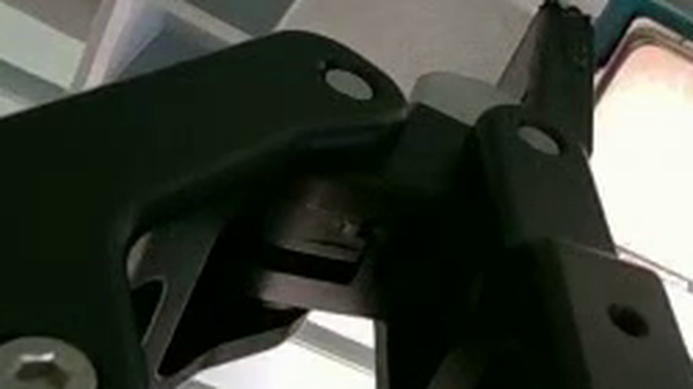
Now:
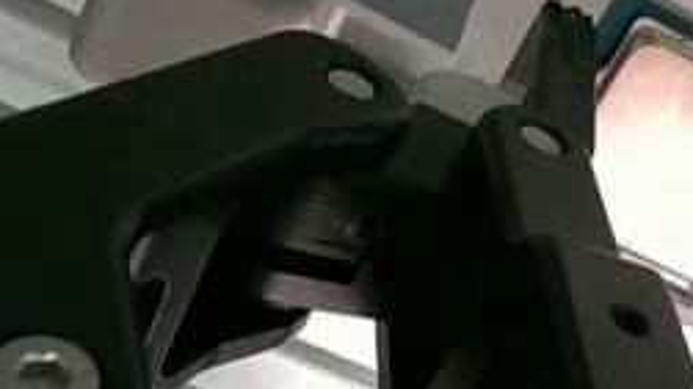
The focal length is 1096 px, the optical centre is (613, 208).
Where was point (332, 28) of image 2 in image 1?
[120, 12]
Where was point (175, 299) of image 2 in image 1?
on the gripper
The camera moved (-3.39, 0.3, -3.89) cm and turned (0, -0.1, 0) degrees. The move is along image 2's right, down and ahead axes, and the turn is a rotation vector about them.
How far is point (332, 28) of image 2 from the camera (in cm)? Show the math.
Match in image 1: (120, 12)
Lens distortion: small
With the camera's turn undone = (120, 12) rotated by (0, 0.1, 0) degrees = (122, 12)
Parallax in x = 122 - 332 = -210 px
Pixels from centre = 122 - 613 = -491 px
Depth = (focal length · move right - pixels from centre · move ahead) / parallax = (1096 · (-3.39) - (-491) · (-3.89)) / (-210) = (-3715.44 - 1909.99) / (-210) = -5625.43 / (-210) = 26.8 cm
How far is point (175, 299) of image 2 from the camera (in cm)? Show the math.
Match in image 1: it moves with the camera, so can't triangulate
Depth ≈ 9.5 cm
